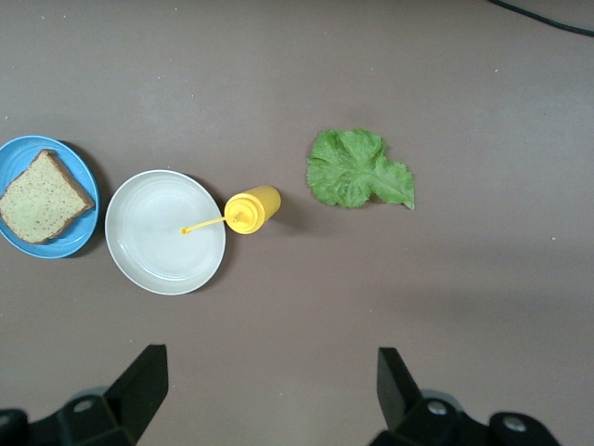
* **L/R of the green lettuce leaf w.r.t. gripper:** Right
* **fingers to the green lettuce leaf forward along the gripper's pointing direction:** 14.3in
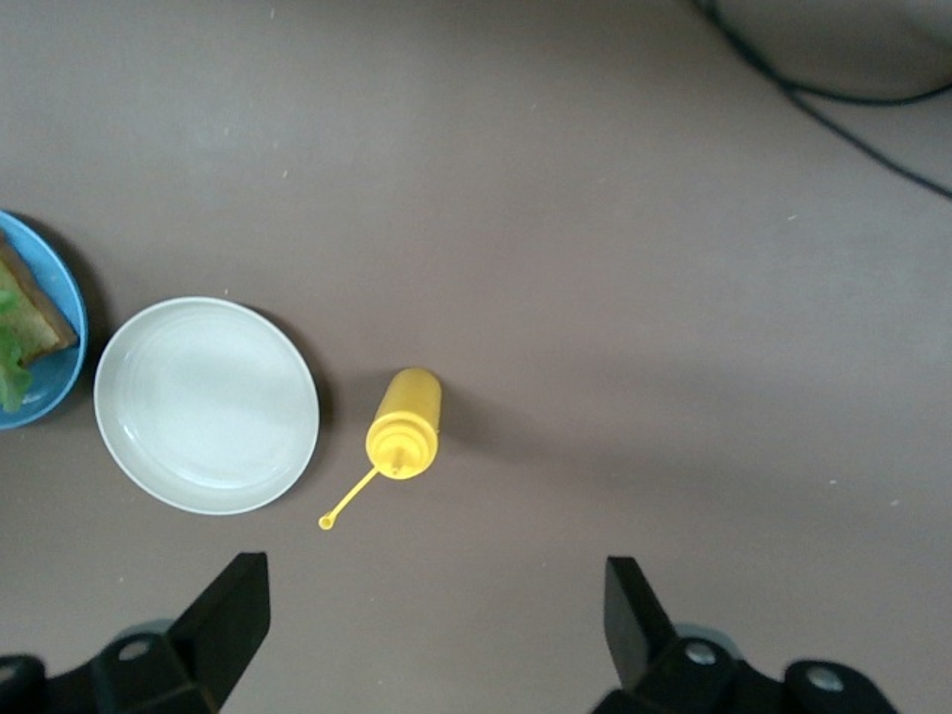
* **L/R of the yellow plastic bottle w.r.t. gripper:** Left
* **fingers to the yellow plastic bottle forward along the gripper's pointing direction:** 8.3in
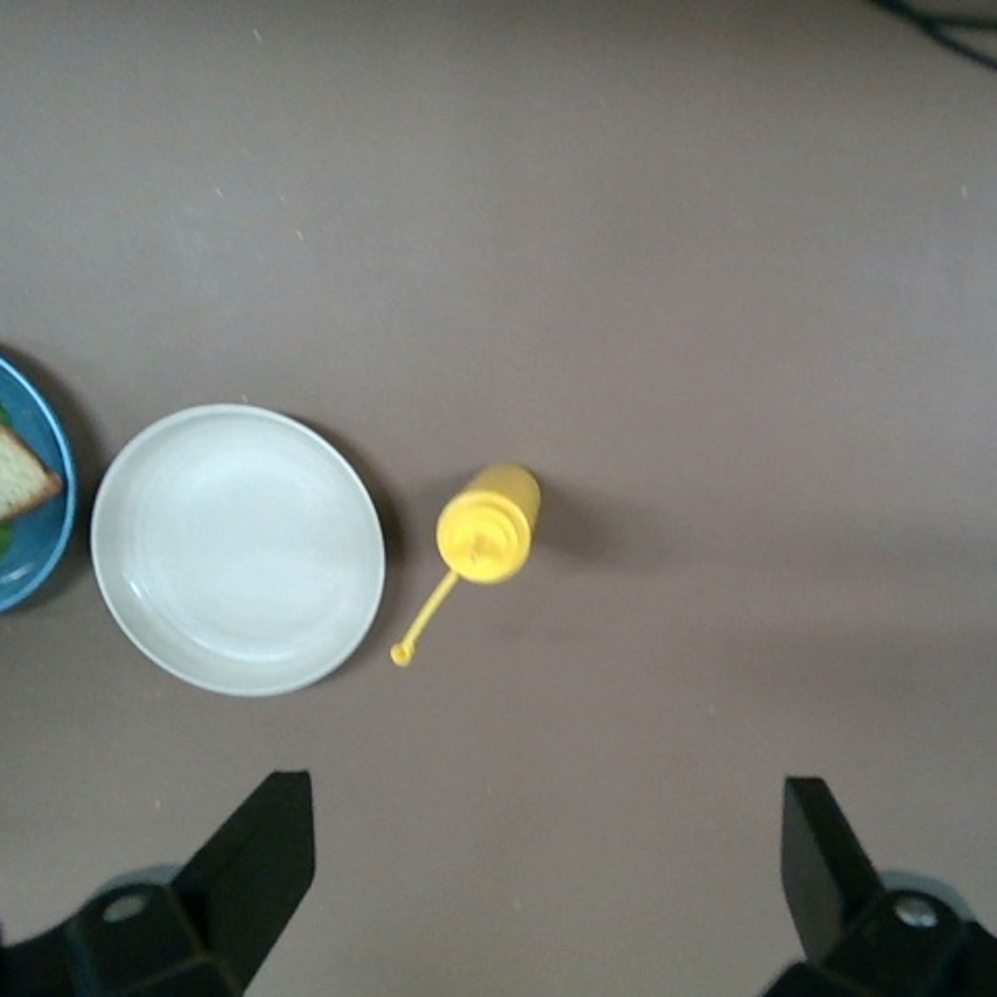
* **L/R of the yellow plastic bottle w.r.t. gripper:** Left
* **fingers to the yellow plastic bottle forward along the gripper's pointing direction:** 9.6in
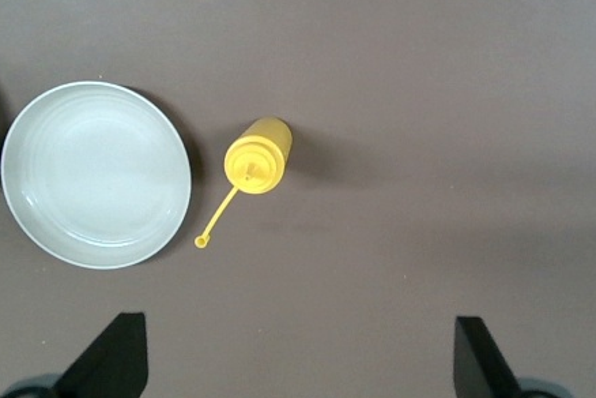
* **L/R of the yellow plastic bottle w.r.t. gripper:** Left
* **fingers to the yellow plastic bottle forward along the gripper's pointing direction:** 9.8in
